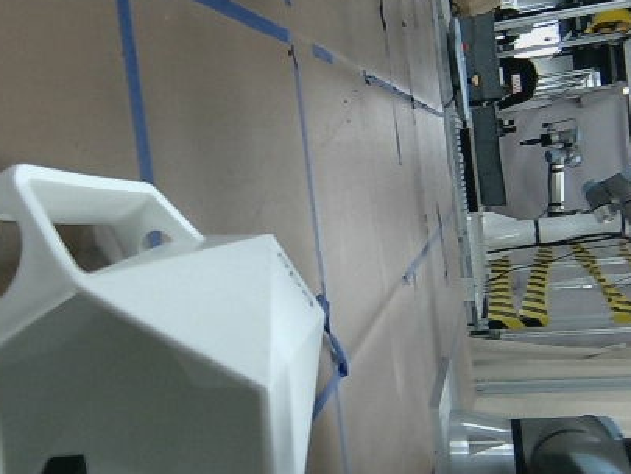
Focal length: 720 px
How do pixel (239, 354) and pixel (165, 89) compare, which is closer to the camera?
pixel (239, 354)
In the actual world, pixel (133, 431) is how far from pixel (387, 156), in cm? A rough figure will do.
roughly 70 centimetres
Which one is closer up, pixel (387, 156) or pixel (63, 398)?
pixel (63, 398)
What's the camera depth reading for pixel (133, 431), in cm? A rough figure will do.
roughly 16 centimetres
need distance pixel (239, 354) to pixel (63, 398)
Answer in cm. A rough figure will do.
roughly 7 centimetres
What's the z-distance of pixel (329, 240) from the camera, in cm? A rough figure will do.
roughly 53 centimetres
